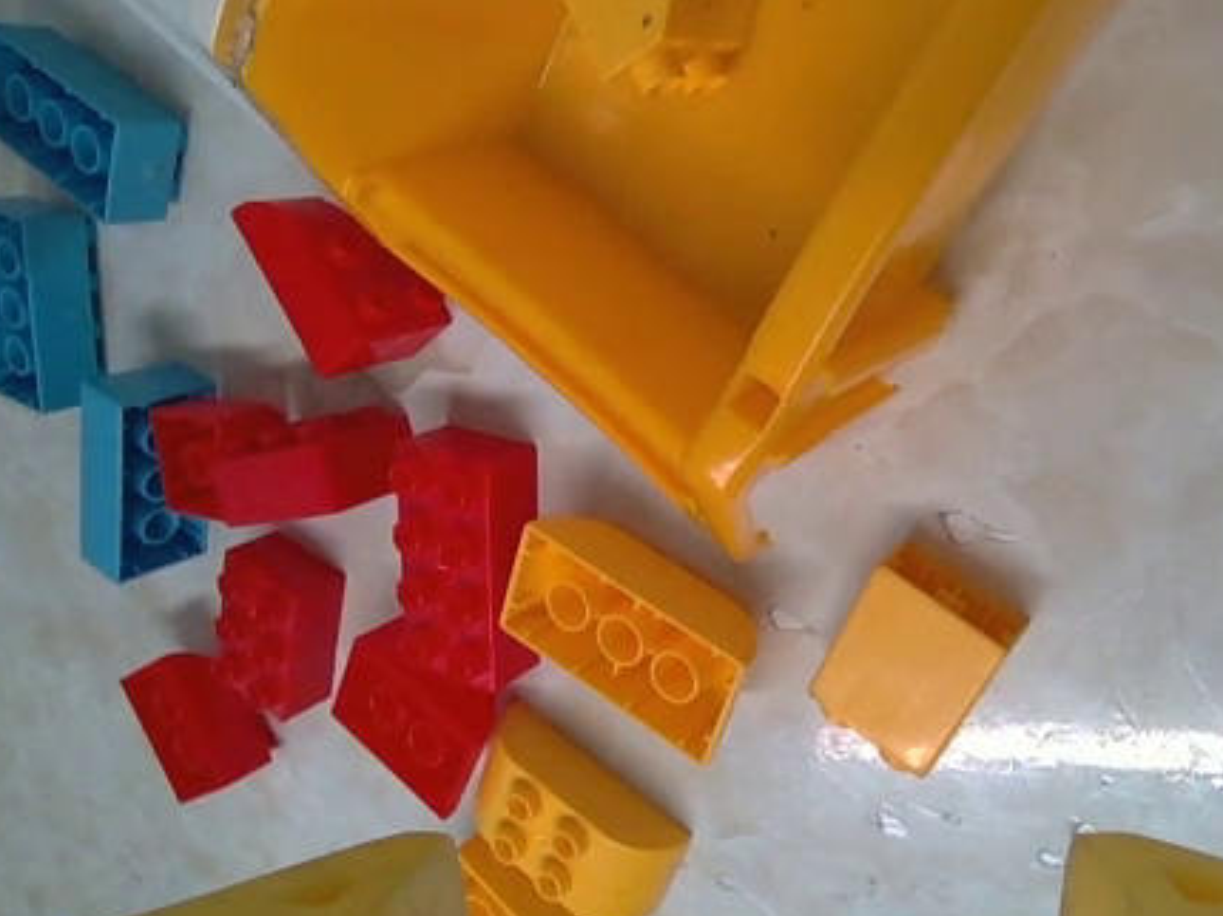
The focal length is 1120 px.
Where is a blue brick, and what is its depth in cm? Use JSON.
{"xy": [58, 103], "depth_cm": 31.4}
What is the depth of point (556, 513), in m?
0.290
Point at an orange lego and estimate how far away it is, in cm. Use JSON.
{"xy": [922, 644], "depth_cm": 22.9}
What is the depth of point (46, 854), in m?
0.497
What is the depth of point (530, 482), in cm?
28.8
